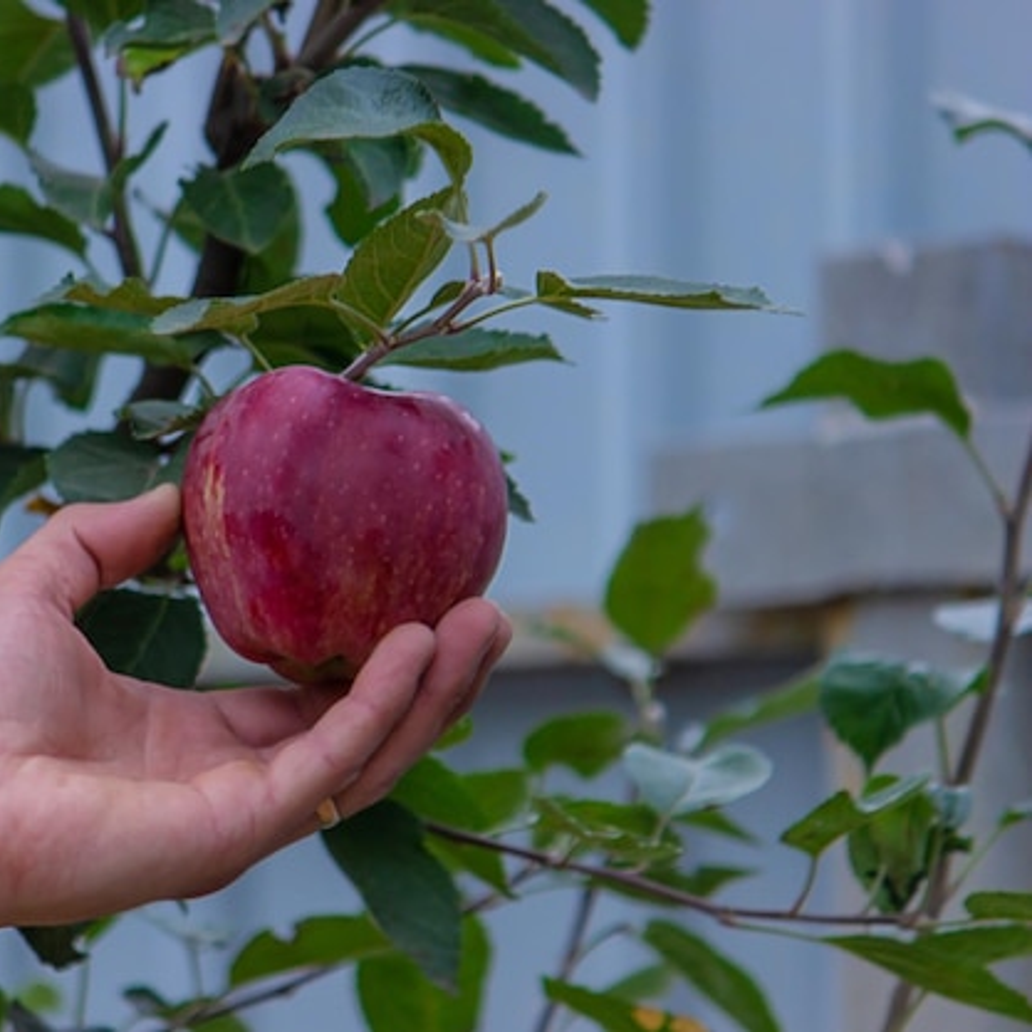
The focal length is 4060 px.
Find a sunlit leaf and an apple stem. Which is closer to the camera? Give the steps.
Sunlit leaf: at (882, 387), depth: about 122.0 cm
Apple stem: at (426, 327), depth: about 94.2 cm
Comparison: 94.2 < 122.0
Closer to the camera: apple stem
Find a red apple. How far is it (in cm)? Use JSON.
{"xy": [337, 518], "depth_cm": 97.0}
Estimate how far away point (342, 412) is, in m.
0.972
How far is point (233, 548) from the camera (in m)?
0.982
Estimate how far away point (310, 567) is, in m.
0.974
